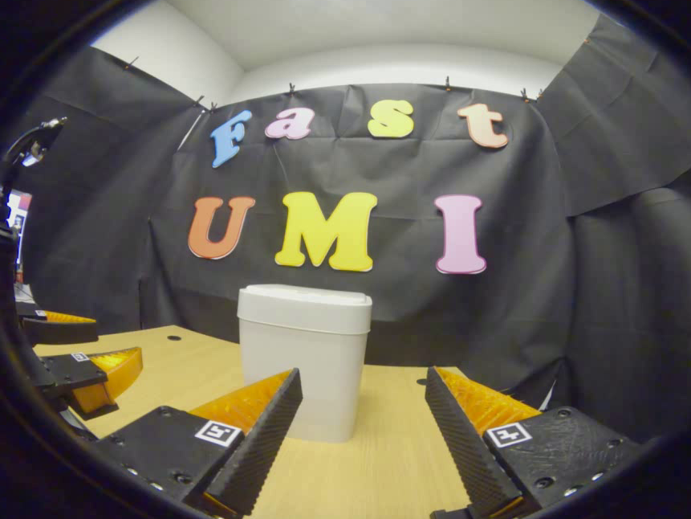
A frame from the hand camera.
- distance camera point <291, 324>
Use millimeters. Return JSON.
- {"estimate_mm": 335}
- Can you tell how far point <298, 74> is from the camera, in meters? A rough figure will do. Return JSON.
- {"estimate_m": 1.11}
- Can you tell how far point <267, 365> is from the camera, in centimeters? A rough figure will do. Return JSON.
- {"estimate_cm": 34}
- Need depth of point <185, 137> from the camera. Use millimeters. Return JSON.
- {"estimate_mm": 1072}
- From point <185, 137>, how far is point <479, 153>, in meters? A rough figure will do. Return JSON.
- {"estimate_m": 1.48}
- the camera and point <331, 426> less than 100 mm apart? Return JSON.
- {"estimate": false}
